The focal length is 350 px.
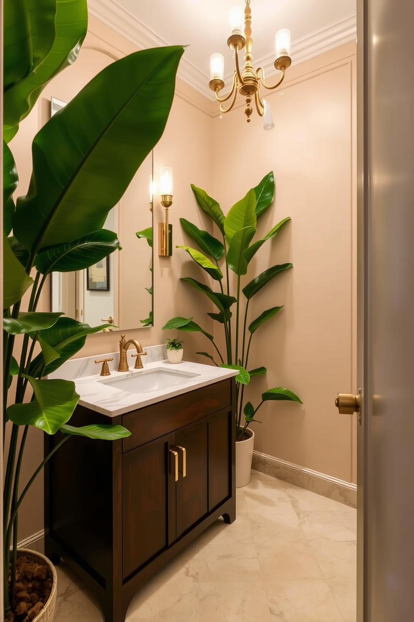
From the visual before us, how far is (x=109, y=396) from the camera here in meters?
1.46

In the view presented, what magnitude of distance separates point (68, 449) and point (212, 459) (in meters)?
0.72

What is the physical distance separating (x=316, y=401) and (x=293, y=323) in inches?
20.6

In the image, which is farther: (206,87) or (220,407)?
(206,87)

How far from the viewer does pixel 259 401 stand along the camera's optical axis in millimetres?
2521

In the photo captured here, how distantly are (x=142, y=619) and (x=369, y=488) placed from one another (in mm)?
1252

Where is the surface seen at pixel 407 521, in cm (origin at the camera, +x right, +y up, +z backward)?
(20, -21, -34)

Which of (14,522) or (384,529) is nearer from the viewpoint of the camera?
(384,529)

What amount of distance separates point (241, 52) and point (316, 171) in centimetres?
96

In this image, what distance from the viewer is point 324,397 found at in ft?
7.21

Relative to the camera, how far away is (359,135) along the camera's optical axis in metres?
0.77

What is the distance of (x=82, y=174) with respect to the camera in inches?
29.1

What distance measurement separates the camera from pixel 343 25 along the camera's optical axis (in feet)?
6.64

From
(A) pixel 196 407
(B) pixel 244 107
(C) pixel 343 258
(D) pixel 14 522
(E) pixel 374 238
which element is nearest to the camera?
(E) pixel 374 238

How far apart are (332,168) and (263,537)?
2.15 meters

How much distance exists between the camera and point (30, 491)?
163cm

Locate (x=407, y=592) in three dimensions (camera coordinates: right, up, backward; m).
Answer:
(0.19, -0.27, -0.33)

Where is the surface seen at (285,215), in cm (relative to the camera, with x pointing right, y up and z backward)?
(53, 65, -234)

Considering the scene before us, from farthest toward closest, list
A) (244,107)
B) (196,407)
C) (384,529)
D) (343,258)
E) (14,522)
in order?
1. (244,107)
2. (343,258)
3. (196,407)
4. (14,522)
5. (384,529)

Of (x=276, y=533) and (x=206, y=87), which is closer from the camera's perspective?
(x=276, y=533)

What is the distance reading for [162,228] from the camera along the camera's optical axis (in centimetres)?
227

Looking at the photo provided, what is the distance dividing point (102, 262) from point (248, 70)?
1193 mm

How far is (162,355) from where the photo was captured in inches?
89.3
